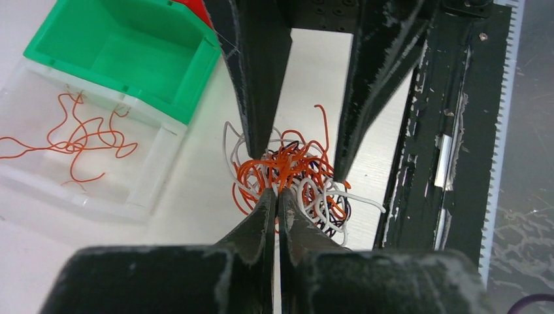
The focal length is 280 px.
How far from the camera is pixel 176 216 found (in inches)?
13.55

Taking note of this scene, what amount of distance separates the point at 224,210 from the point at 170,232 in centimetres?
6.9

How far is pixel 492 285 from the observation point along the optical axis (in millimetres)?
326

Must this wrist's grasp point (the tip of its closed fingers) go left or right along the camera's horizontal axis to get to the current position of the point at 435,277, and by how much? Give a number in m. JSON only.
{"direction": "right", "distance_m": 0.019}

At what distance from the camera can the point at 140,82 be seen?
0.380 metres

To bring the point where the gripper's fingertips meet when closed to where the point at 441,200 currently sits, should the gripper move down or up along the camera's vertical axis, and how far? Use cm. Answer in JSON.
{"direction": "down", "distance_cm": 3.4}

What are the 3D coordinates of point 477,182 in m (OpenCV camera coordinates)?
(0.246, 0.030, 0.351)

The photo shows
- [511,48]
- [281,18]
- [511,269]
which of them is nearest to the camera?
[281,18]

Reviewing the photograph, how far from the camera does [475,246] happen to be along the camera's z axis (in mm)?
334

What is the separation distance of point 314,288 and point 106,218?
0.384 m

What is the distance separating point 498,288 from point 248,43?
39.3cm

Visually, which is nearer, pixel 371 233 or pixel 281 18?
pixel 281 18

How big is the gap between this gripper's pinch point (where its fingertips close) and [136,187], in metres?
0.226

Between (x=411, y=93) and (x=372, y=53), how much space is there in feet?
1.054

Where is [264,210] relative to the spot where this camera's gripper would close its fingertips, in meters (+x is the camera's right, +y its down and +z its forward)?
(-0.005, 0.001, -0.042)

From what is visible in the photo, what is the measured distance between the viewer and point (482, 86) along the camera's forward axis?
14.92 inches

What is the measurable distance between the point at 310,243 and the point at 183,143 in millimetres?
318

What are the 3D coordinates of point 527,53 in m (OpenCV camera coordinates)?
(0.343, -0.146, 0.390)

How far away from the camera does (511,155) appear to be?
359mm

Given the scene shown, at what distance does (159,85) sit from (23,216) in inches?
9.07

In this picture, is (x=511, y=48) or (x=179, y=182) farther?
(x=511, y=48)

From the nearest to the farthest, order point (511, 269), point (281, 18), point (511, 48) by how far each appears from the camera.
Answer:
point (281, 18) < point (511, 269) < point (511, 48)

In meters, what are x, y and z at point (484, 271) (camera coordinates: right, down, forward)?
(0.240, 0.134, 0.330)

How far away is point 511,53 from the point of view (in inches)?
15.35

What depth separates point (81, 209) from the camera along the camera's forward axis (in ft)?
1.132

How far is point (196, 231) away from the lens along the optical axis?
341mm
